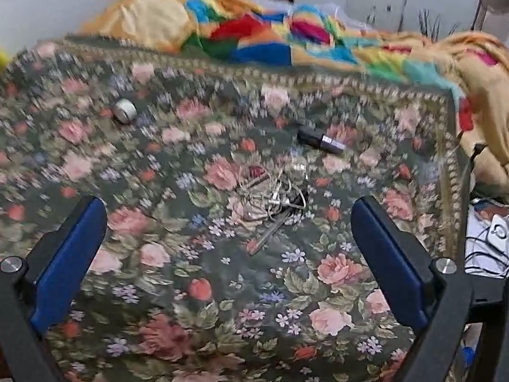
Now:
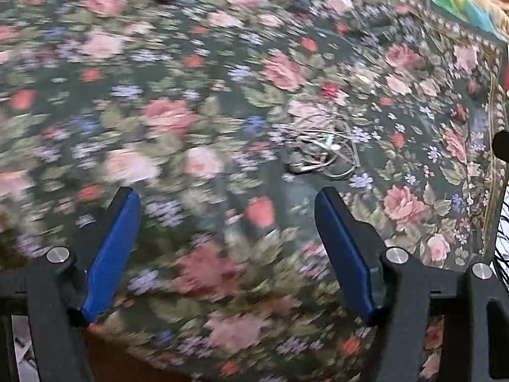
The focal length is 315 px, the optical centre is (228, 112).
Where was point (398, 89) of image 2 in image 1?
[335, 167]
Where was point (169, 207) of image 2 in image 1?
[129, 289]
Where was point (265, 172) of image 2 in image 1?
[206, 258]
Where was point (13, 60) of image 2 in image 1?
[7, 181]
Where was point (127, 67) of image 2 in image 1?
[96, 184]
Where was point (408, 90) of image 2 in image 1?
[346, 165]
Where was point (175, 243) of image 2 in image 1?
[136, 316]
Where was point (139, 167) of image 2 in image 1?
[107, 262]
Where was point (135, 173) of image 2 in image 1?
[104, 266]
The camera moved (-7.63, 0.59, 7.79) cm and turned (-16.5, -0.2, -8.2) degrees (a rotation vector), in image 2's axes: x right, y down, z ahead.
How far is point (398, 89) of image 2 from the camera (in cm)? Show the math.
In image 1: (335, 167)
Lens distortion: too large to triangulate
Estimated depth ≈ 39.8 cm
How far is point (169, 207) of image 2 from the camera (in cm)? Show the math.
In image 1: (129, 289)
Lens distortion: too large to triangulate
Estimated depth ≈ 24.9 cm
